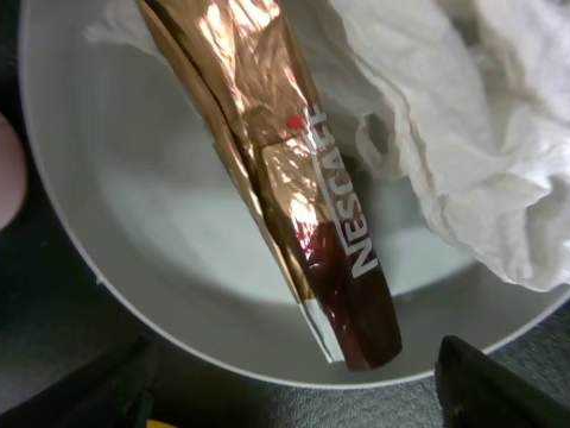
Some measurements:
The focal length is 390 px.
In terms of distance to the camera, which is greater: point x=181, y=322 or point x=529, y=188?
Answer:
That would be point x=181, y=322.
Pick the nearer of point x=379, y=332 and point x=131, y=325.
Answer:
Point x=379, y=332, by the look of it.
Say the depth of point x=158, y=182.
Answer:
I'd estimate 14.3 cm.
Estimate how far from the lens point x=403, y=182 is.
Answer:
Maybe 12.8 cm.
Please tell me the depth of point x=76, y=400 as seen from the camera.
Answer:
Maybe 6.4 cm.
